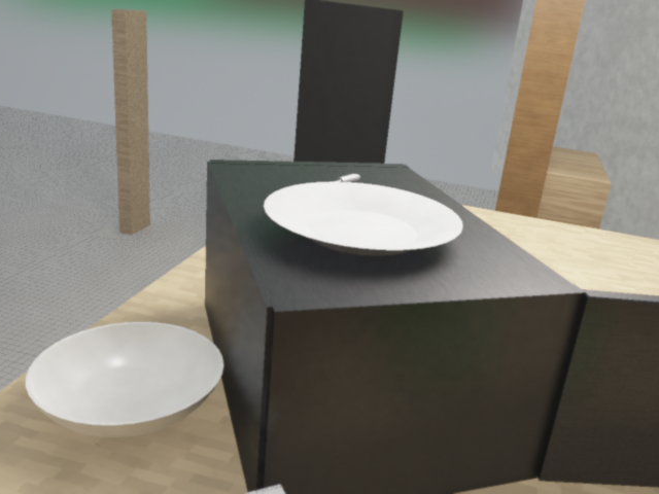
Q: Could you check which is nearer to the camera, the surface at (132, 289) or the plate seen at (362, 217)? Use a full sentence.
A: In the comparison between the surface at (132, 289) and the plate seen at (362, 217), the closer to the camera is the plate seen at (362, 217).
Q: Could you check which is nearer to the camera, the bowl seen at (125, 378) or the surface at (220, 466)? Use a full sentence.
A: In the comparison between the bowl seen at (125, 378) and the surface at (220, 466), the closer to the camera is the surface at (220, 466).
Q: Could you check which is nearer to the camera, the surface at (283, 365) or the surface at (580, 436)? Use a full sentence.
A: In the comparison between the surface at (283, 365) and the surface at (580, 436), the closer to the camera is the surface at (283, 365).
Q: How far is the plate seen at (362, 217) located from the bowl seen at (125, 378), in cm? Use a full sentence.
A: In the real scene, the plate seen at (362, 217) and the bowl seen at (125, 378) are separated by 28.0cm, point to point.
